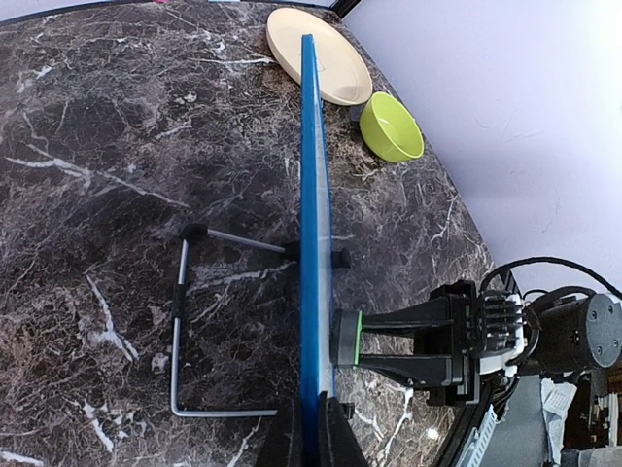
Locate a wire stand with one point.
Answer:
(180, 300)

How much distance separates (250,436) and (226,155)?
261 millimetres

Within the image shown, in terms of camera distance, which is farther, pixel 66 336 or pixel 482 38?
pixel 482 38

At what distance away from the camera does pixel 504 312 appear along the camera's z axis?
15.7 centimetres

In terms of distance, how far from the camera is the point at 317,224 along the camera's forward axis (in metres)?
0.11

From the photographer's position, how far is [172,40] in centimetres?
32.5

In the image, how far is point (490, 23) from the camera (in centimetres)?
49.5

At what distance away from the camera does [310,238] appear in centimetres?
11.1

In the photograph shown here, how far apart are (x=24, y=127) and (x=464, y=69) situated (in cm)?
72.4

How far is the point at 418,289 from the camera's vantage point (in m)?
0.43

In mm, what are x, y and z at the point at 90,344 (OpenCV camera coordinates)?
(-150, 78, 196)

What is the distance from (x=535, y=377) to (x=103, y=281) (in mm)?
881

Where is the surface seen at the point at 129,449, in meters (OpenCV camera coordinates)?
(-0.124, 0.154, 0.183)

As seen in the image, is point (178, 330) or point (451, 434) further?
point (451, 434)

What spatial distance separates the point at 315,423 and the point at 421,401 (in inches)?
14.00

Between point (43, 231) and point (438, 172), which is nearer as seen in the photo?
point (43, 231)

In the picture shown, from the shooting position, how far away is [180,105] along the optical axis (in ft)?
1.00

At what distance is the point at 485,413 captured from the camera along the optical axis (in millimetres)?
448
